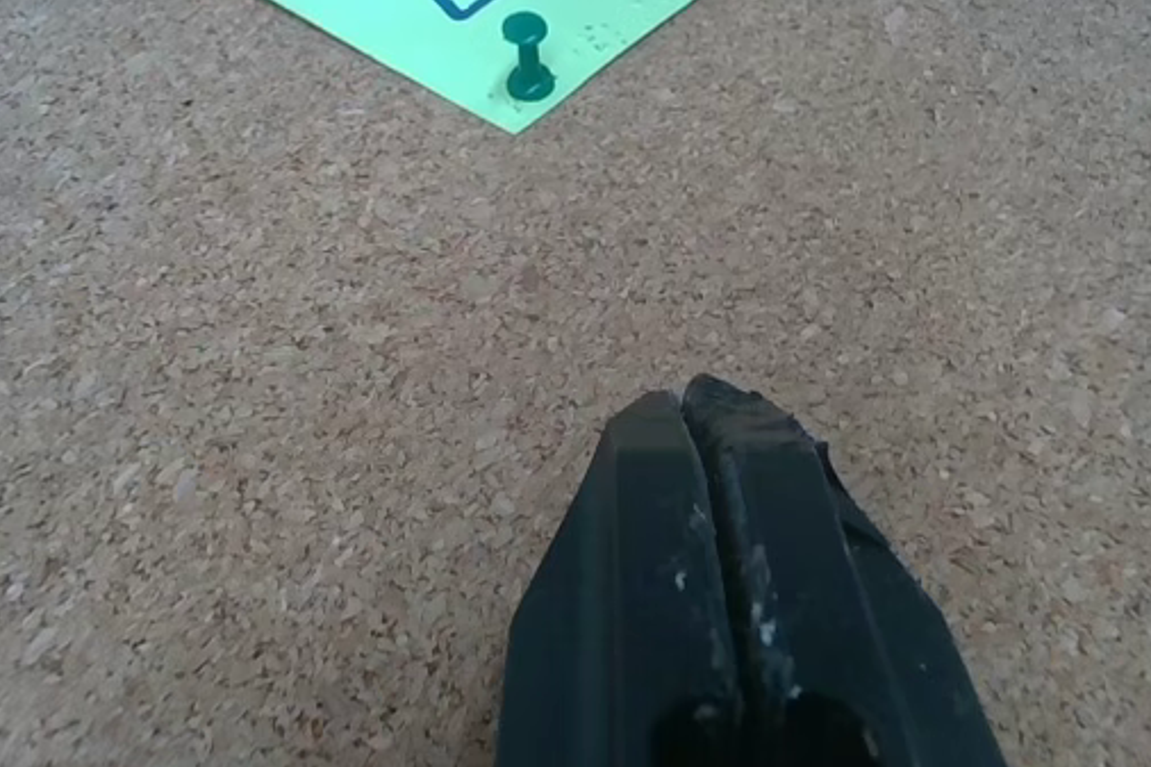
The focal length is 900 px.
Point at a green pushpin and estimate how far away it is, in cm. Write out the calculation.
Pixel: (528, 51)
Endpoints: (524, 11), (531, 100)
Apparent size = √((531 - 524)² + (100 - 11)²) = 89 px
Actual size ≈ 1.4 cm
Depth = focal length · actual size / apparent size = 900 · 1.4 / 89 = 14.2 cm
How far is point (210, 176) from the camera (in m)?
0.133
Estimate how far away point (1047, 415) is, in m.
0.110
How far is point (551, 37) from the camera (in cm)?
15.4
